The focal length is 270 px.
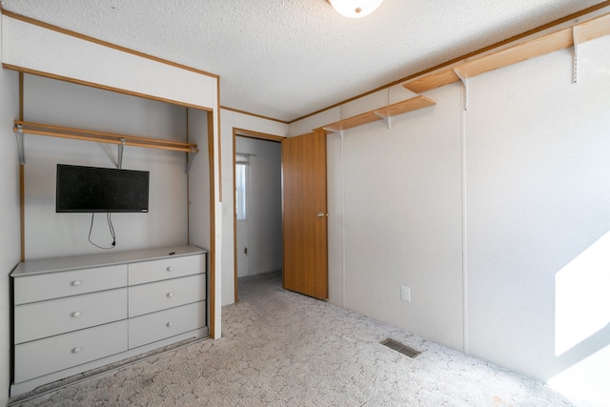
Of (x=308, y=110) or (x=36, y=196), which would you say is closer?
(x=36, y=196)

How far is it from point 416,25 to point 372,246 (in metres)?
1.98

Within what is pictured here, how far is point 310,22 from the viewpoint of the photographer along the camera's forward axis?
179 cm

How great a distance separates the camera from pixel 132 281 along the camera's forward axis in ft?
7.29

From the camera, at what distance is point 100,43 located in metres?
2.01

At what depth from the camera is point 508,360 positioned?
201cm

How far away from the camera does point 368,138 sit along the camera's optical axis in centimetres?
297

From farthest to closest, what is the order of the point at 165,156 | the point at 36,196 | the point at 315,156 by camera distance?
1. the point at 315,156
2. the point at 165,156
3. the point at 36,196

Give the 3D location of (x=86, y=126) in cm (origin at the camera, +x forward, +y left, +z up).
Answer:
(248, 197, 70)

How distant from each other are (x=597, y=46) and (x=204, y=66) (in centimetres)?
277

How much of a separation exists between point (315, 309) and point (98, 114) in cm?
297

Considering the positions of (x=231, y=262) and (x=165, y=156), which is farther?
(x=231, y=262)

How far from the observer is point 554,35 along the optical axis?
64.4 inches

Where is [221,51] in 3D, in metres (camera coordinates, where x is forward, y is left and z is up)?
(2.17, 0.66, 1.19)

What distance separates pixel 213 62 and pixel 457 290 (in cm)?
280

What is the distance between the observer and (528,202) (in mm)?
1930

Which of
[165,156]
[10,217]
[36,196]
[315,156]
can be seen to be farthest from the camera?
[315,156]

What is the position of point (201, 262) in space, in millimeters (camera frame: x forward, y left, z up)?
(2598, 978, -559)

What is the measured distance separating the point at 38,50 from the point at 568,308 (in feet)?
12.5

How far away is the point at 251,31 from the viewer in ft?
6.22

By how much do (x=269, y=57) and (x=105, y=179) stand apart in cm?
169

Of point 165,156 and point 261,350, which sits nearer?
point 261,350

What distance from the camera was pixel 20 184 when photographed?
214cm
